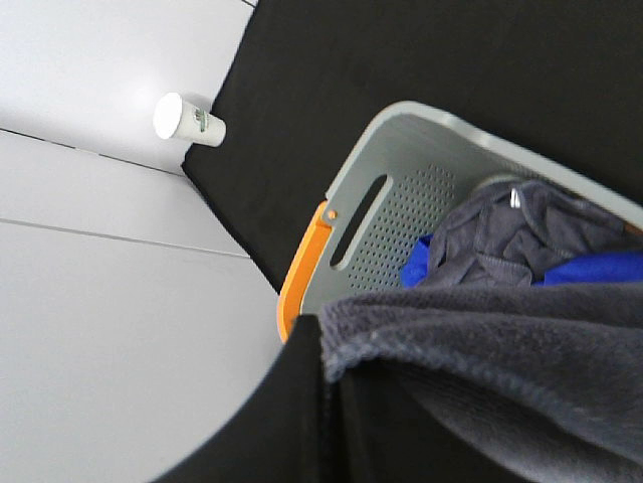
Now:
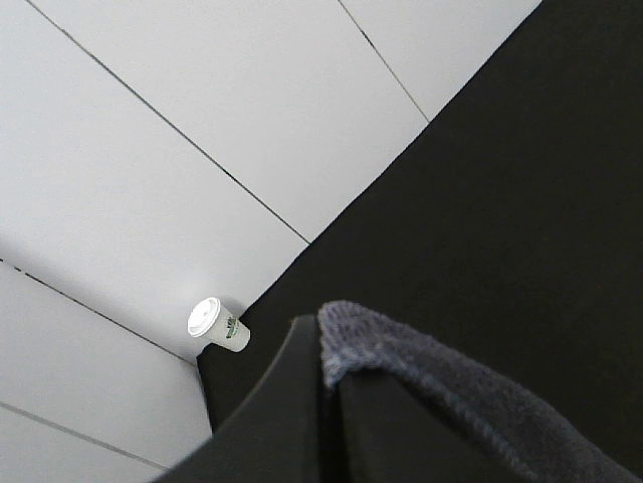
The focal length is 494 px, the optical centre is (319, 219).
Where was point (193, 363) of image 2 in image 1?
[180, 174]
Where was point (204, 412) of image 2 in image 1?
[206, 207]
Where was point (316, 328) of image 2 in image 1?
on the gripper
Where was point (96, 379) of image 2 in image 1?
[78, 194]
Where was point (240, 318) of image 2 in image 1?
[211, 111]
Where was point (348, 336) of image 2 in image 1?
on the gripper
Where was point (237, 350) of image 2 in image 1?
[217, 144]
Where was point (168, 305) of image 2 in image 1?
[129, 118]
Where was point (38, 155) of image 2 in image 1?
out of view
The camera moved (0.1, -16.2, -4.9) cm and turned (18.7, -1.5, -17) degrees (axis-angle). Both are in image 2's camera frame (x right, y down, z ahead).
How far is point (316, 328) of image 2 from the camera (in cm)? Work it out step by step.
In image 1: it moves with the camera, so can't triangulate
Depth ≈ 10.7 cm
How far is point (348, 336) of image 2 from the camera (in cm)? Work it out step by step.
In image 1: it moves with the camera, so can't triangulate
Depth ≈ 10.2 cm
